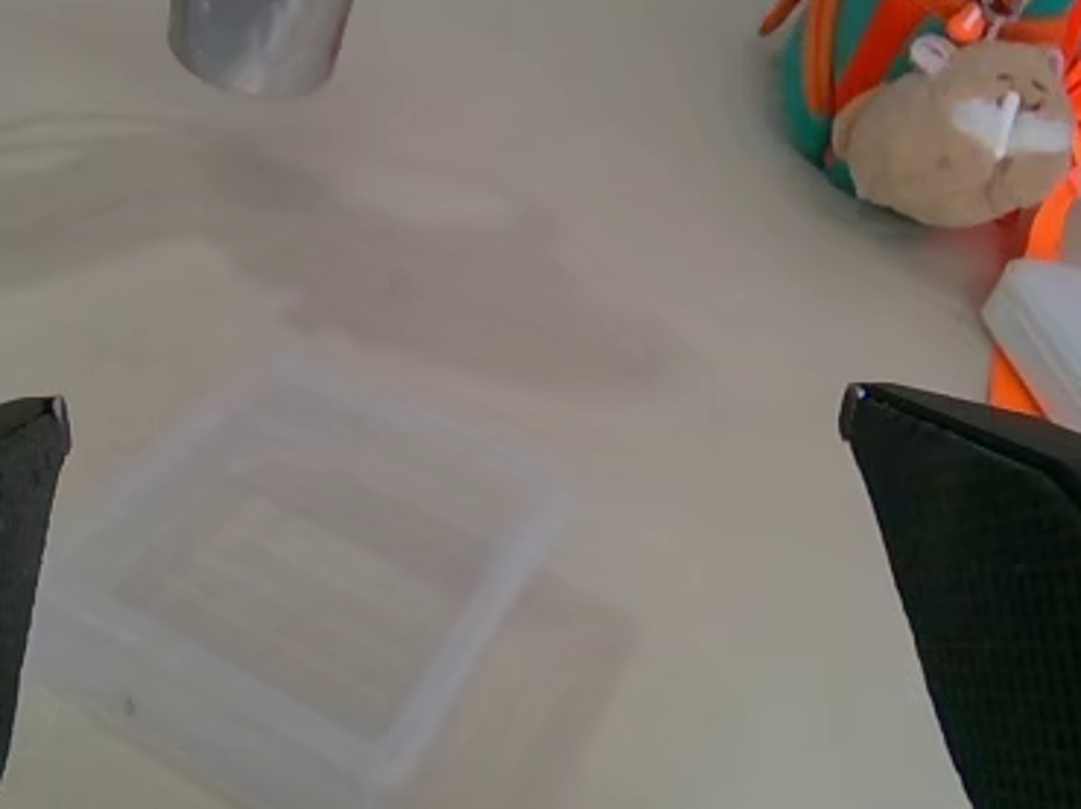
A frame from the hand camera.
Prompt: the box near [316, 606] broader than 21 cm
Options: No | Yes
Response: No

